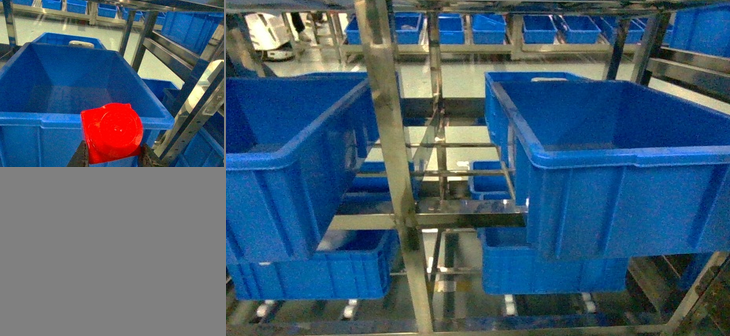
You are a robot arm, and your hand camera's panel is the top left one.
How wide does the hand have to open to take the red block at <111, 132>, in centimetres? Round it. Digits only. 3
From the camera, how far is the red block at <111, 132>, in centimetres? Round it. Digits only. 9
